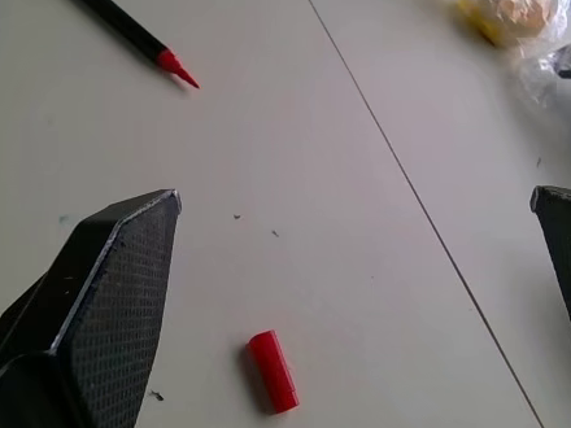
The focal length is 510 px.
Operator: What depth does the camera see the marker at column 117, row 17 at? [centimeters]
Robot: Around 28.1 centimeters
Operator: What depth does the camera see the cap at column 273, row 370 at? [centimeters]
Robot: Around 20.6 centimeters
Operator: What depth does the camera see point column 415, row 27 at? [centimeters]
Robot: Around 42.8 centimeters
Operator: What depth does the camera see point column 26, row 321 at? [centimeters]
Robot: Around 6.1 centimeters
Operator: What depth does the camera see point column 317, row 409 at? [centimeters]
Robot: Around 20.5 centimeters
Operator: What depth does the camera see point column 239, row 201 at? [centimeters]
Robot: Around 25.6 centimeters
